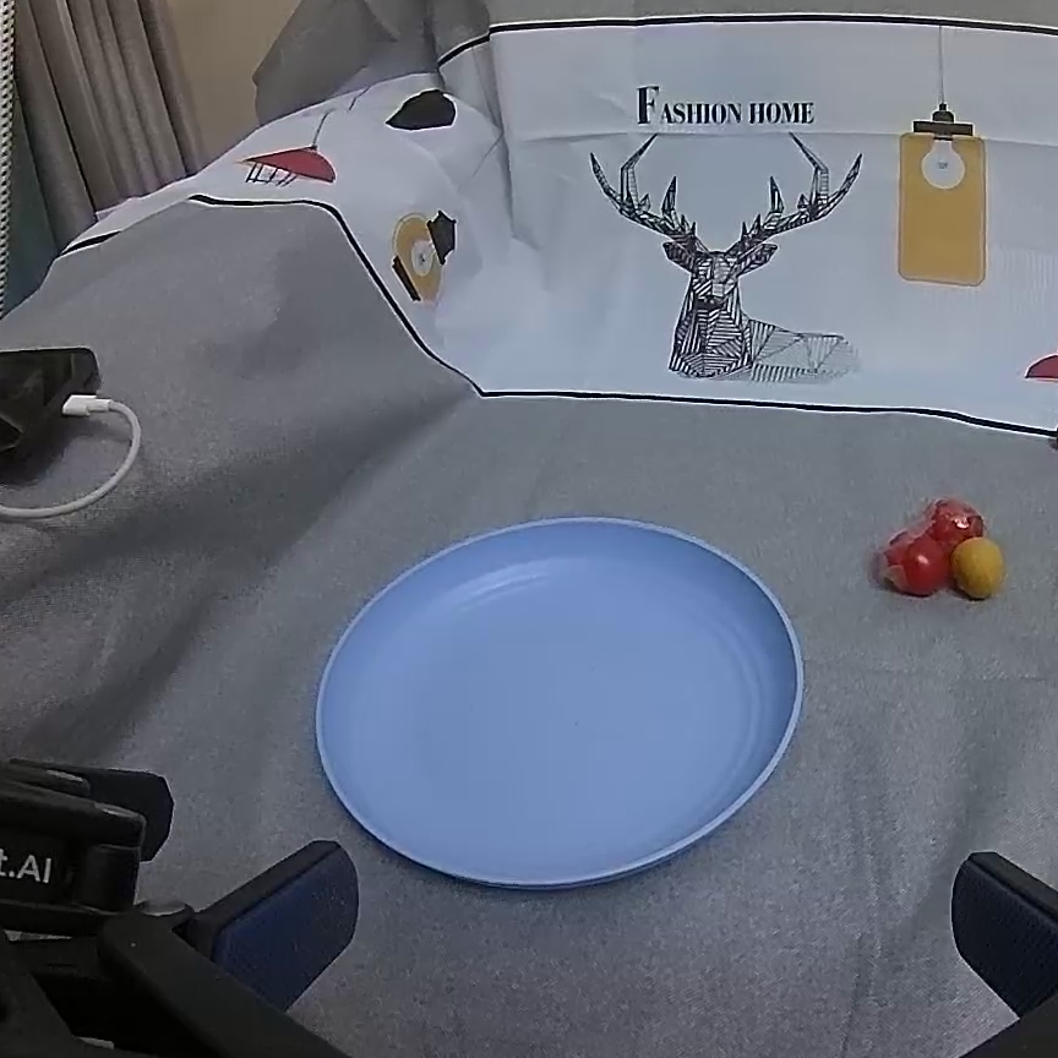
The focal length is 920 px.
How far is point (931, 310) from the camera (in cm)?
56.1
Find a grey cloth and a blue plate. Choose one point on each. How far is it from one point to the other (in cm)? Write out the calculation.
Grey cloth: at (158, 630), depth ~ 36.5 cm
Blue plate: at (552, 701), depth ~ 38.2 cm
Offset in the image plane ~ 18.1 cm
Depth offset = 38.2 - 36.5 = 1.7 cm
Total distance = sqrt(offset in the image plane**2 + depth offset**2) = sqrt(18.1**2 + 1.7**2) = 18.2 cm
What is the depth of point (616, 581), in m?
0.42
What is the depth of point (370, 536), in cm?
46.8
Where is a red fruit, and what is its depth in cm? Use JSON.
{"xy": [912, 563], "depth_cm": 41.7}
